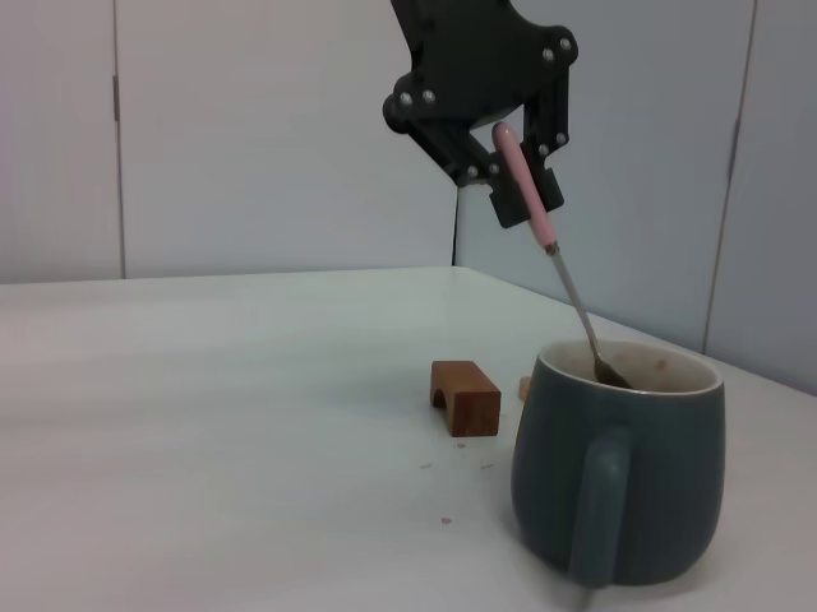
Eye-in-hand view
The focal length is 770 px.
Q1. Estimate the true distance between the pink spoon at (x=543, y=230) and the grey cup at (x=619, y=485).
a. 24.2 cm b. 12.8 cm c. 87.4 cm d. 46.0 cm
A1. b

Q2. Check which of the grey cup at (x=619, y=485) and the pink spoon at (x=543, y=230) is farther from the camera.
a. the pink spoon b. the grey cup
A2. a

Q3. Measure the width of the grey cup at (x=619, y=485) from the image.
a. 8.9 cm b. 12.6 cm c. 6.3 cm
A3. a

